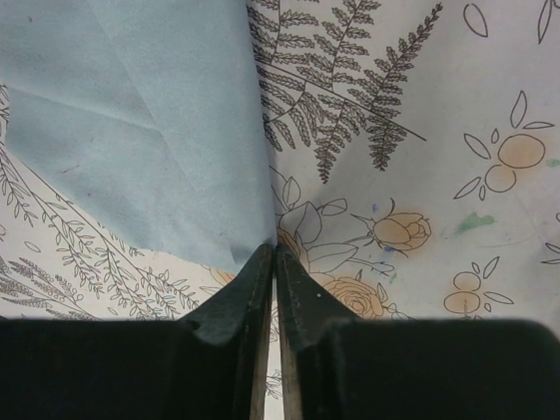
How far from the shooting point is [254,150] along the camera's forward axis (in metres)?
0.130

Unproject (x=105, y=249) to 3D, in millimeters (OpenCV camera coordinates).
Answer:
(-76, 17, 170)

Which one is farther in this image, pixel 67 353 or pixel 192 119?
pixel 192 119

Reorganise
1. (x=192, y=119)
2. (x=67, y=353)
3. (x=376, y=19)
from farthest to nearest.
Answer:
(x=192, y=119) → (x=376, y=19) → (x=67, y=353)

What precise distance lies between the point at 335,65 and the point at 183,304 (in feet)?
0.399

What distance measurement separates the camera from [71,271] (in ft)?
0.594

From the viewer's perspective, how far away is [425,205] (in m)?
0.131

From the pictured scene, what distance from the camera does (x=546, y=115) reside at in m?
0.111

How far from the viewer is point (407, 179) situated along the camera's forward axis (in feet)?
0.420

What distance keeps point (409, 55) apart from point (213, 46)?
0.189 ft

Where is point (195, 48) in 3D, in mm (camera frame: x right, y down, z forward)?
(-26, -50, 119)

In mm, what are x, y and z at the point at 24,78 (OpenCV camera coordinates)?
(-91, -47, 136)

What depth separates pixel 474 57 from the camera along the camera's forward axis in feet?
0.351

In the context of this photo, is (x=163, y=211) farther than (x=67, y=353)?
Yes

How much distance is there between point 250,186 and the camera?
136 mm

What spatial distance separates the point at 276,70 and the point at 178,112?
36 millimetres

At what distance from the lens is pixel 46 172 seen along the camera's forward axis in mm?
155

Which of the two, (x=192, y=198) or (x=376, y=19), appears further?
(x=192, y=198)

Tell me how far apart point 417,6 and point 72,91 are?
0.115 m

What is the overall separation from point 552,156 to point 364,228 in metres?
0.061

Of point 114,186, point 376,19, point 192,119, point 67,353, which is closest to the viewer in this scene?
point 67,353

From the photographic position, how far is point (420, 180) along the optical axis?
12.7 cm
